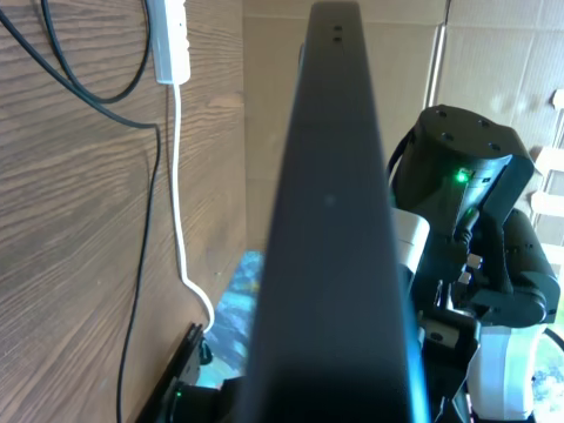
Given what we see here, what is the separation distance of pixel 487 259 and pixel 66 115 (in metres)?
0.36

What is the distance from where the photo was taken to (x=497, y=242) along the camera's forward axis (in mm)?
241

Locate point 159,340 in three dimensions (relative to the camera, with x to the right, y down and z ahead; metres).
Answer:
(-0.178, 0.188, 0.567)

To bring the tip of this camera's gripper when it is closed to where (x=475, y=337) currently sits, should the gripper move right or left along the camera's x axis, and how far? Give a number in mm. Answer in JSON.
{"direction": "right", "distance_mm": 94}

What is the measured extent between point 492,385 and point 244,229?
2.546 ft

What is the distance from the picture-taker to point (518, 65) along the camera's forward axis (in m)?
0.81

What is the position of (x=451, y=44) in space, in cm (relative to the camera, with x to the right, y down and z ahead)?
(37.7, -37.2, 82.1)

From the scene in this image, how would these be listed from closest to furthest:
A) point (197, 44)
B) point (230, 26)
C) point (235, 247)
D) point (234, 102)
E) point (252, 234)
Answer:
point (197, 44) < point (230, 26) < point (234, 102) < point (235, 247) < point (252, 234)

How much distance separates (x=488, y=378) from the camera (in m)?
0.32

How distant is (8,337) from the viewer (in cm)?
30.4

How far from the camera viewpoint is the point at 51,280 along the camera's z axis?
0.34 m

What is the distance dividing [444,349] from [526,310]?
4.31 inches

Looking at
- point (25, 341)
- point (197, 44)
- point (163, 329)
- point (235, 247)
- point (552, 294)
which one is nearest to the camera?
point (552, 294)

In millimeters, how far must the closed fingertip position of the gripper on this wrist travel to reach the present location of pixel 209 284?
706

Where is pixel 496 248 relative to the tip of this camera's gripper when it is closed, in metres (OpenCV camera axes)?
(0.136, -0.010, 0.146)

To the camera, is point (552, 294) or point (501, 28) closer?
point (552, 294)

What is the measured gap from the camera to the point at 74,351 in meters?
0.38

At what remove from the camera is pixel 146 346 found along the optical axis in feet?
1.73

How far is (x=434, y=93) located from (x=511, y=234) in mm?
683

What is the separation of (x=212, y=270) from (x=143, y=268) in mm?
287

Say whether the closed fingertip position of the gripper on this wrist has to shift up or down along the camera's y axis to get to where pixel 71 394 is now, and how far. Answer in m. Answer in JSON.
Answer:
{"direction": "down", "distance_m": 0.144}

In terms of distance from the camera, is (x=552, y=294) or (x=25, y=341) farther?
(x=25, y=341)

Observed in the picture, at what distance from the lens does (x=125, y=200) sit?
1.476ft

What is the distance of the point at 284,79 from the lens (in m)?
0.90

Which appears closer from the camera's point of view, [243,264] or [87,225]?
[87,225]

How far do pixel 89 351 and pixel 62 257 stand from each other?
115 mm

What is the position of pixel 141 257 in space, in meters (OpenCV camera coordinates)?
(-0.178, 0.059, 0.497)
